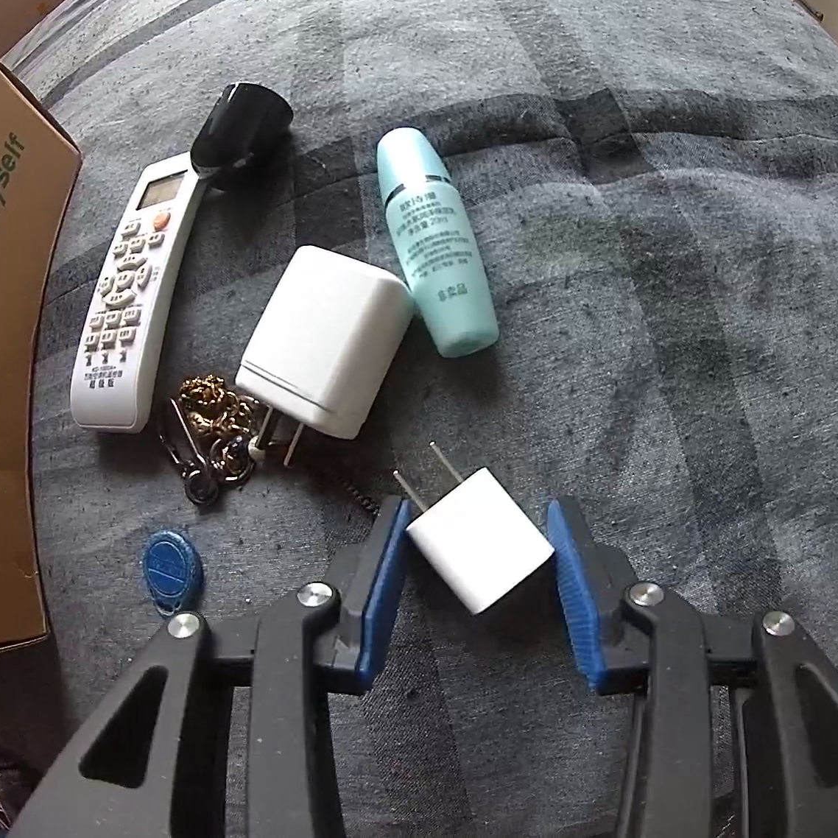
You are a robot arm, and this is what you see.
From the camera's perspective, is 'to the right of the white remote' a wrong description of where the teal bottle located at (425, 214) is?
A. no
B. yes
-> A
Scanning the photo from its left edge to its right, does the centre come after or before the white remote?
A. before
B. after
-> B
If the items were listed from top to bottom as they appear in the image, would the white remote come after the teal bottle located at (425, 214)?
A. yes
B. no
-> A
